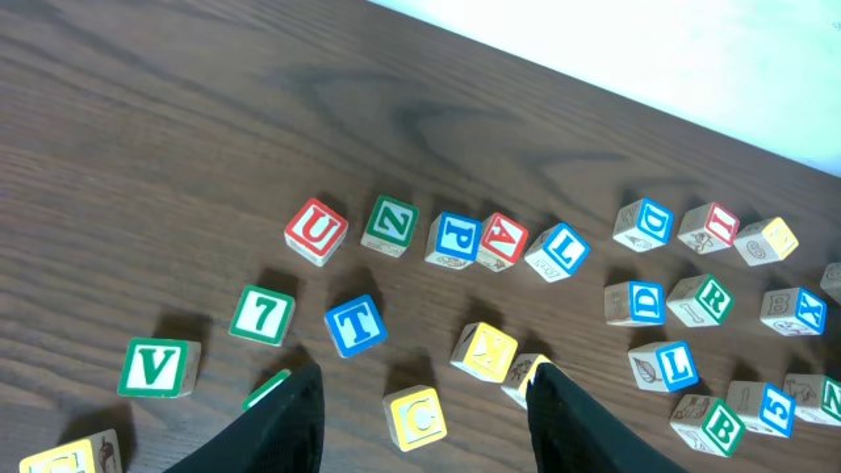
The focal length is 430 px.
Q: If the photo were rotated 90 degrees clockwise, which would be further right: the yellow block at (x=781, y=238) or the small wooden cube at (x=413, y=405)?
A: The yellow block
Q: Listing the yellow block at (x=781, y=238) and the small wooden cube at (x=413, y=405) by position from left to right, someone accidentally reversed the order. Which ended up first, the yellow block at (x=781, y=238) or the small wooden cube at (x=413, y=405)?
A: The yellow block
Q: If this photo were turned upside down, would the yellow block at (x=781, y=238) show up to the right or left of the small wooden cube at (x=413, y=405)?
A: Left
